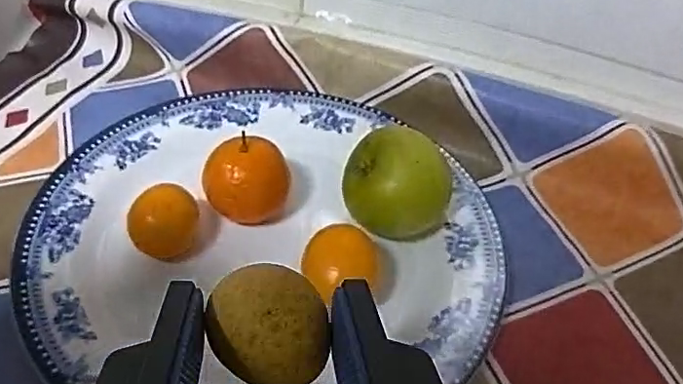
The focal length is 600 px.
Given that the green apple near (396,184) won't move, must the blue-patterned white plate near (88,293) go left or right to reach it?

right

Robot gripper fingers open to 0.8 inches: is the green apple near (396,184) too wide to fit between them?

Yes.

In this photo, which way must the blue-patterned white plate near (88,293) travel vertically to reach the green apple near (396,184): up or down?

up

